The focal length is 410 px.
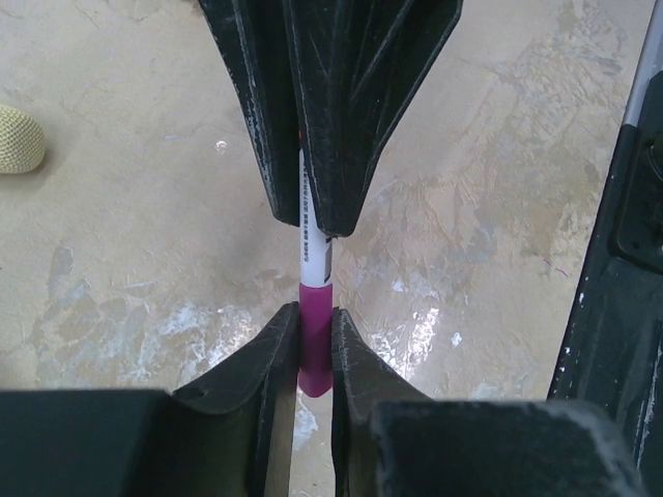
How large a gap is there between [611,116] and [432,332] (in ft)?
0.88

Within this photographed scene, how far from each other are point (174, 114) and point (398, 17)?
257mm

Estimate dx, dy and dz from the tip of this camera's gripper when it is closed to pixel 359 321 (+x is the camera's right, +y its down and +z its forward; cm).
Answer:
(2.3, 2.3, 12.5)

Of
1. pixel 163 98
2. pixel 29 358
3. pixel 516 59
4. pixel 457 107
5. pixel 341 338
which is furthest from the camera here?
pixel 516 59

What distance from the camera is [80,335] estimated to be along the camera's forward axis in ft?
0.82

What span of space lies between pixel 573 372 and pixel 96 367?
0.31 m

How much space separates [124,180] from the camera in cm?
28.6

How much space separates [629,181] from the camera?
0.33 m

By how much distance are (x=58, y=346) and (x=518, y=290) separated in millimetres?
310

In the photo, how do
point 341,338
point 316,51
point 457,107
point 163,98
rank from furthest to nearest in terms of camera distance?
point 457,107
point 163,98
point 341,338
point 316,51

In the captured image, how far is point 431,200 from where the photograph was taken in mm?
310

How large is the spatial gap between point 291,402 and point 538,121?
0.34m

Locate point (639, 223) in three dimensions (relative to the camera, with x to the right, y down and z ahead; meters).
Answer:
(0.236, -0.022, 0.313)

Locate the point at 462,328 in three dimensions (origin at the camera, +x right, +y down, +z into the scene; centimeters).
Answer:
(8.7, 5.4, 28.0)

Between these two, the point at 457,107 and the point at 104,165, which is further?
the point at 457,107

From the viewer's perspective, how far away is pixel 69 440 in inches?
1.23

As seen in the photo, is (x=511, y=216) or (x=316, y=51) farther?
(x=511, y=216)

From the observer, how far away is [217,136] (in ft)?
1.00

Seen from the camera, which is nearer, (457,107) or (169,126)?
(169,126)

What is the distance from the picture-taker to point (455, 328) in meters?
0.28

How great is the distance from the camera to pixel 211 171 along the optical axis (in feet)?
0.97

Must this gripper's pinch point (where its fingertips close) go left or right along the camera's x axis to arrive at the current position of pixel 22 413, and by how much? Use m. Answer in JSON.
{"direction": "left", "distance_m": 0.018}

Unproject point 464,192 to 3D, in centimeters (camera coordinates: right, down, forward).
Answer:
(9.9, -4.7, 31.6)

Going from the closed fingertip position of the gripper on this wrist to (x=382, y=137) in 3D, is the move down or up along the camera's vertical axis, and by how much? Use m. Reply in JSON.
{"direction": "up", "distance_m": 0.057}

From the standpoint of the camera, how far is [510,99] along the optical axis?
13.87 inches

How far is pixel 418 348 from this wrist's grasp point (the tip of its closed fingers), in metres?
0.14

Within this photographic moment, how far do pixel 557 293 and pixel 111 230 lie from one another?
1.057 feet
